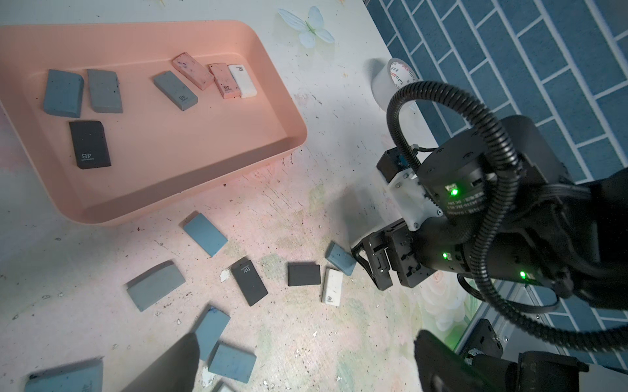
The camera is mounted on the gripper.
Q1. How far off is the salmon-pink storage box at (170, 142) from the hand's fingertips? Tell me briefly.
A1. The salmon-pink storage box at (170, 142) is 26.7 cm away.

